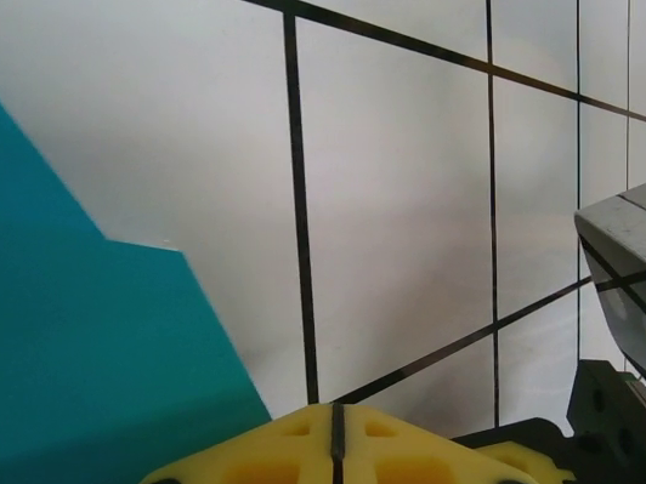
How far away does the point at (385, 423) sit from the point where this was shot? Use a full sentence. From where the picture was taken, the point at (385, 423) is about 81 mm away.
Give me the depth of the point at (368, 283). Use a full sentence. The z-distance from the camera to the point at (368, 283) is 135 mm.
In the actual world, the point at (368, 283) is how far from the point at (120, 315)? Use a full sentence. The straight-line distance between the point at (368, 283) and the point at (120, 315) is 69 mm.
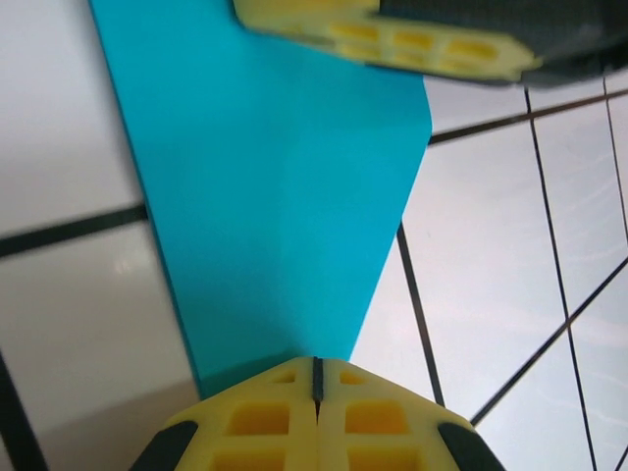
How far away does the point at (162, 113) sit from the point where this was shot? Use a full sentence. From where the picture was taken, the point at (162, 113) is about 79 mm away.
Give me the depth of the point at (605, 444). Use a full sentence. The z-distance from the camera to the point at (605, 444) is 207 mm.
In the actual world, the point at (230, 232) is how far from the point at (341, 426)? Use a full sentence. The straight-line distance between the point at (230, 232) and the point at (341, 426) is 46 mm.
